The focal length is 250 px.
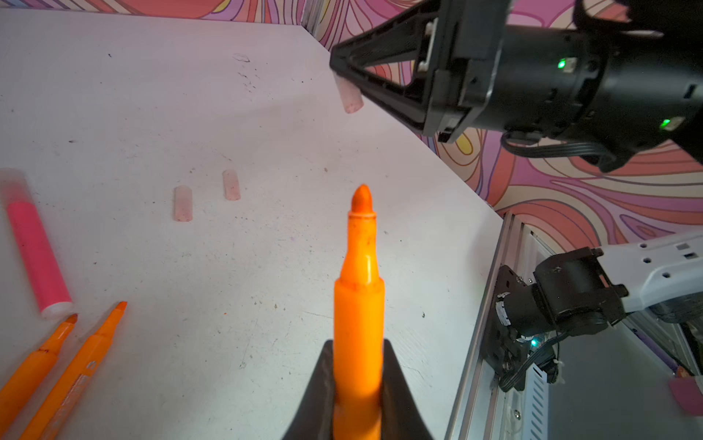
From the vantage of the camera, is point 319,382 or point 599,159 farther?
point 599,159

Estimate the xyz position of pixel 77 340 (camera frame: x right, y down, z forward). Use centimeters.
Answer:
(-20.6, 8.7, 18.4)

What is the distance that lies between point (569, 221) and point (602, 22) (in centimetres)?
57.9

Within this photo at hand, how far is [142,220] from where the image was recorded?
0.803 feet

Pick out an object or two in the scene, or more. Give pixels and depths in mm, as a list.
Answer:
- orange pen (358, 304): 70 mm

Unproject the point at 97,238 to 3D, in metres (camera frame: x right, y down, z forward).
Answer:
(-0.231, 0.019, 0.221)

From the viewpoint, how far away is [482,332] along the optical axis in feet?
1.200

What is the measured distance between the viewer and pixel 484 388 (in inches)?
12.49

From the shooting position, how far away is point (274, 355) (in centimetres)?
23.4

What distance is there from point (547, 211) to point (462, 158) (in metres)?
0.229

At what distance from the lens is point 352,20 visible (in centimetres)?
65.2

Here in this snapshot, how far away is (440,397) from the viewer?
11.24 inches

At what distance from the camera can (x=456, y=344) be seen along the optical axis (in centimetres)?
33.5

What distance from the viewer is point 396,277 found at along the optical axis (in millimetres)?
351

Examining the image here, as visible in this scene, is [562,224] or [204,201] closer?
[204,201]

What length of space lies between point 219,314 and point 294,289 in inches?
2.97

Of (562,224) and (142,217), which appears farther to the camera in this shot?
(562,224)

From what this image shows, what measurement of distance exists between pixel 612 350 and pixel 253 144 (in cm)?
75.6
